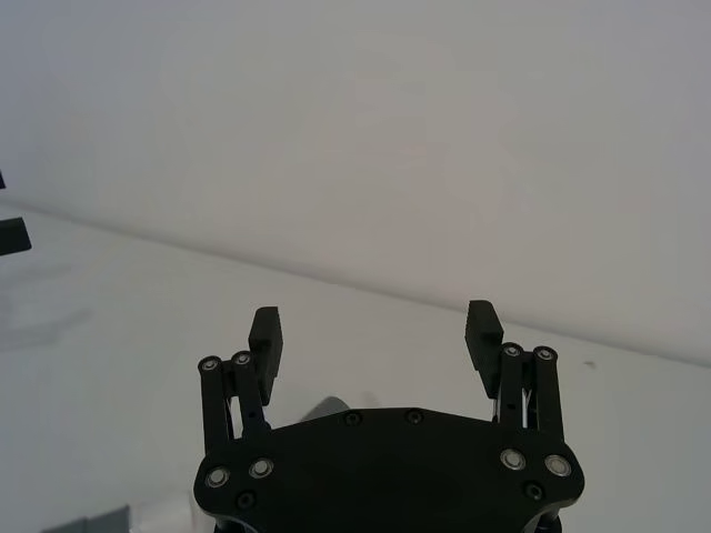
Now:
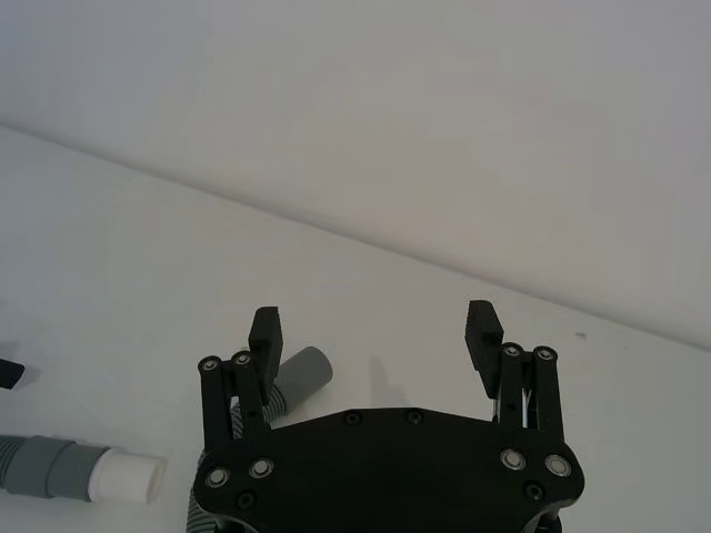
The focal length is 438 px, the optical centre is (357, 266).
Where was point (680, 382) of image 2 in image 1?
[688, 402]
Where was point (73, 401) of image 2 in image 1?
[93, 493]
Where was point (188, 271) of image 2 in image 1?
[196, 347]
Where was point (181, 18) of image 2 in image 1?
[175, 112]
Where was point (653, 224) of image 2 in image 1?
[633, 254]
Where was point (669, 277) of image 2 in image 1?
[656, 301]
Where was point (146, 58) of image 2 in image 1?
[142, 150]
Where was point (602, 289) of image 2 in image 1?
[597, 320]
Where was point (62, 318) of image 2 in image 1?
[74, 408]
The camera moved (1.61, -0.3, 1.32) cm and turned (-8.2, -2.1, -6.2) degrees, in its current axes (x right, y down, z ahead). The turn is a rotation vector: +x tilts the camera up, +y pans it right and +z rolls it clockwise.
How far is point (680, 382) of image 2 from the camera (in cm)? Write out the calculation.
Match in image 1: (688, 402)
Lens distortion: small
Corrected for the turn = (688, 402) rotated by (8.2, 2.1, 6.2) degrees = (687, 374)
Disparity in y = 374 − 382 = -8 px, too small to triangulate
Depth by eye ≈ 35.8 cm
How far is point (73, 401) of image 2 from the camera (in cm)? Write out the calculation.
Match in image 1: (93, 493)
Lens distortion: small
Corrected for the turn = (93, 493) rotated by (8.2, 2.1, 6.2) degrees = (110, 389)
Disparity in x = 110 − 73 = 37 px
Pixels from centre = 110 − 357 = -247 px
Depth = (focal length × move right − pixels from centre × move ahead) ÷ disparity = (438 × 1.61 − (-247) × 1.32) ÷ 37 = (705.18 − (-326.04)) ÷ 37 = 1031.22 ÷ 37 = 27.9 cm
